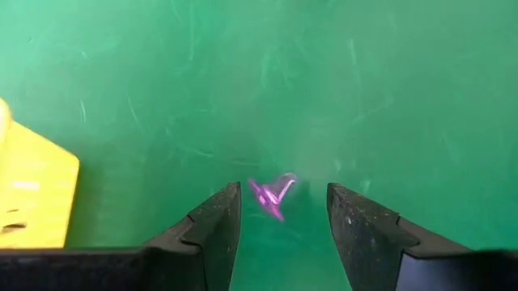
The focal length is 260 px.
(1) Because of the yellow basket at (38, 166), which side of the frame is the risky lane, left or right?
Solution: left
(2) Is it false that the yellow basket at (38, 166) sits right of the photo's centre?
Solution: yes
